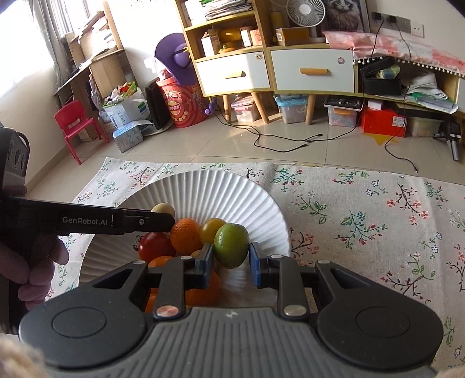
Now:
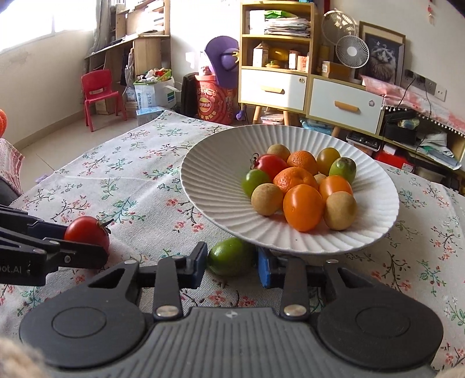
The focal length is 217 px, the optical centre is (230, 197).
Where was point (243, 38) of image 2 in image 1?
[187, 32]
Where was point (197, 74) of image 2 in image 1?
[158, 80]
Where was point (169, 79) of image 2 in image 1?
[135, 91]
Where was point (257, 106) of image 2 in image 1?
[224, 95]
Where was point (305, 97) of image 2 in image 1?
[268, 73]
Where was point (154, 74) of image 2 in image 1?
[119, 92]
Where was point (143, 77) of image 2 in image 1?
[109, 99]
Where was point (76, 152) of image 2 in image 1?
[70, 190]
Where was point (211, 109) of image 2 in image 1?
[181, 110]
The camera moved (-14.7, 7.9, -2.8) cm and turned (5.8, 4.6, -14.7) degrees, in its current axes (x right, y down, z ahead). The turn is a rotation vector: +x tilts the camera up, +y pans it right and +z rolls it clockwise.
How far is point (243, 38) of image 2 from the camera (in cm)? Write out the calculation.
Same point in image 1: (187, 32)
Lens distortion: too large to triangulate
Estimated depth ~ 93.5 cm
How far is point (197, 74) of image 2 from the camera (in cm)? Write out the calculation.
Same point in image 1: (158, 80)
Lens distortion: too large to triangulate
Estimated depth ~ 127.4 cm
